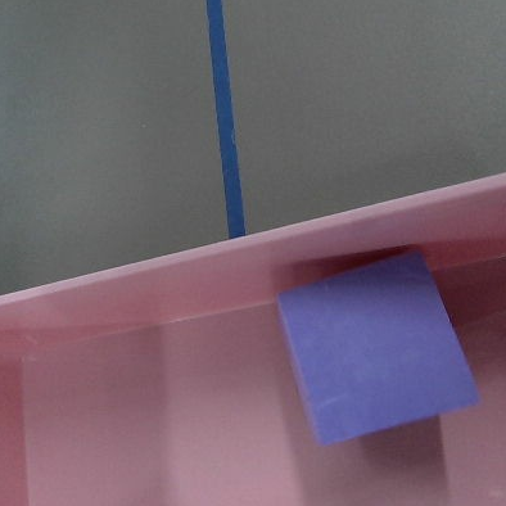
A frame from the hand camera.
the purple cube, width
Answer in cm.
6.3cm
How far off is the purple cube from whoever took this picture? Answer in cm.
23.5cm
